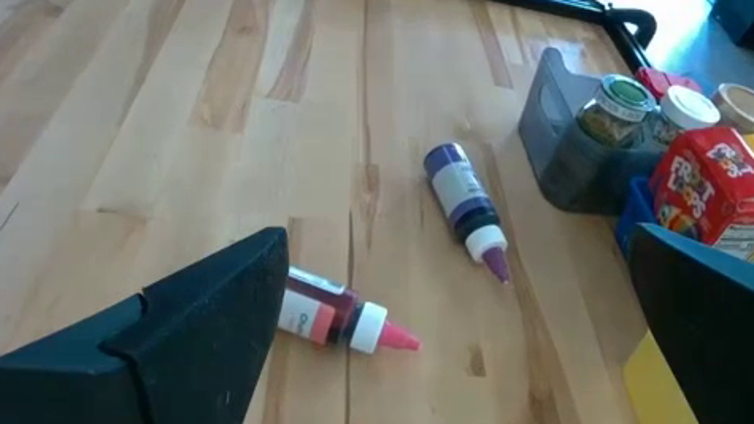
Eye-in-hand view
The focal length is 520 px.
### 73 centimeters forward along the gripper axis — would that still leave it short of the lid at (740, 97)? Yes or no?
No.

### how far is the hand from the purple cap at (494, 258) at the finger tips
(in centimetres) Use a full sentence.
The Euclidean distance from the gripper fingertips to the purple cap at (494, 258) is 26.2 centimeters.

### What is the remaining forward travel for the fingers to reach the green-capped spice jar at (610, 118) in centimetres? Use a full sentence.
Projected onto the approach axis, the distance from the fingertips to the green-capped spice jar at (610, 118) comes to 29.0 centimeters.

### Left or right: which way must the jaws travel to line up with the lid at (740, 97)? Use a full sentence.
Compared with the jaws, the lid at (740, 97) is off to the right.

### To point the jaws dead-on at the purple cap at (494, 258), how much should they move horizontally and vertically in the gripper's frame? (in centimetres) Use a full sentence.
To center the purple cap at (494, 258) on the tool axis, the gripper moves 4.1 centimeters to the right and 13.1 centimeters down.

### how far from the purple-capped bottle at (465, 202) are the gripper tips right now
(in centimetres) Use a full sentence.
The purple-capped bottle at (465, 202) sits 27.3 centimeters from the gripper's fingertips.

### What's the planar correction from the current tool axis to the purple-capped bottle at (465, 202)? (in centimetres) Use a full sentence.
In the gripper frame, pointing the fingers straight at the purple-capped bottle at (465, 202) calls for a shift of 2.2 centimeters to the right and 10.2 centimeters down.

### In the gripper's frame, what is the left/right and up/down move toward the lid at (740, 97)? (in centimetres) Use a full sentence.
To center the lid at (740, 97) on the tool axis, the gripper moves 25.6 centimeters to the right and 4.0 centimeters down.

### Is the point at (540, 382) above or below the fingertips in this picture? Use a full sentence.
In the picture, the point at (540, 382) is below the fingertips.

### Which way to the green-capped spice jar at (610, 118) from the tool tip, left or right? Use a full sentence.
The lateral correction needed for the green-capped spice jar at (610, 118) is to the right.

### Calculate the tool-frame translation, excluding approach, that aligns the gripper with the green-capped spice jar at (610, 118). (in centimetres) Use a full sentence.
Aligning the claw with the green-capped spice jar at (610, 118) in gripper coordinates takes 13.5 centimeters to the right and 4.8 centimeters down.

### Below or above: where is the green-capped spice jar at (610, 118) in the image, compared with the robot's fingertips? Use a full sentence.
In the image, the green-capped spice jar at (610, 118) is above the robot's fingertips.

